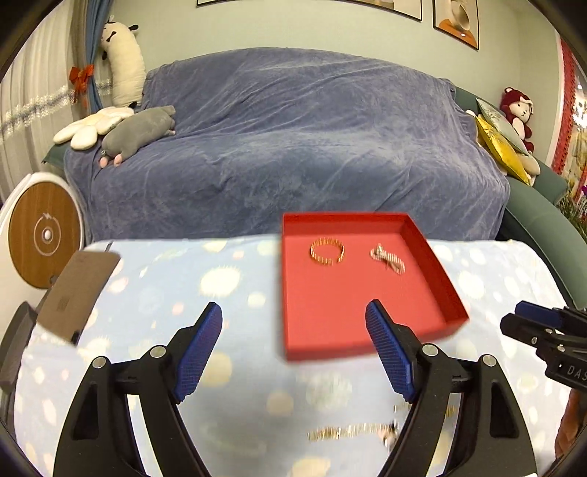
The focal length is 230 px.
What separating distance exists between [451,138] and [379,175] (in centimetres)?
70.1

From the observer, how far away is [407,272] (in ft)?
1.158

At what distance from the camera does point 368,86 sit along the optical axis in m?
0.971

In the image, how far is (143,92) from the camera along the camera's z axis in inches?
39.12

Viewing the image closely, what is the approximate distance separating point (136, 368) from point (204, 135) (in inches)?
43.61

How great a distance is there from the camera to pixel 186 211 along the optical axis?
0.799m

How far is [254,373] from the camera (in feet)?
0.761

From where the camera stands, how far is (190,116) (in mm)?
1033

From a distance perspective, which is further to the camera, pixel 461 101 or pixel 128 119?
pixel 461 101

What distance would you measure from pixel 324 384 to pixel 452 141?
133.9 centimetres

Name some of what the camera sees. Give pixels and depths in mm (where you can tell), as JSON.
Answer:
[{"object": "brown card tag", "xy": [79, 294]}, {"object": "blue-grey velvet throw", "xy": [294, 146], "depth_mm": 788}, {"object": "round white-rimmed wooden disc", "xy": [44, 235]}]

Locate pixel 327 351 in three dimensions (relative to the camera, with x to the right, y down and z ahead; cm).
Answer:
(3.4, 11.0, 22.0)

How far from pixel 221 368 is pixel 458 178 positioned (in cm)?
106.4

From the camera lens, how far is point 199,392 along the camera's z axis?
0.206 meters

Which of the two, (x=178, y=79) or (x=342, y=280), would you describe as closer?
(x=342, y=280)

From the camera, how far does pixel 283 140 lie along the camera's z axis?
83.7 cm

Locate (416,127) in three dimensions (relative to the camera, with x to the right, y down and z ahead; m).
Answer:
(0.661, -0.647, 0.980)
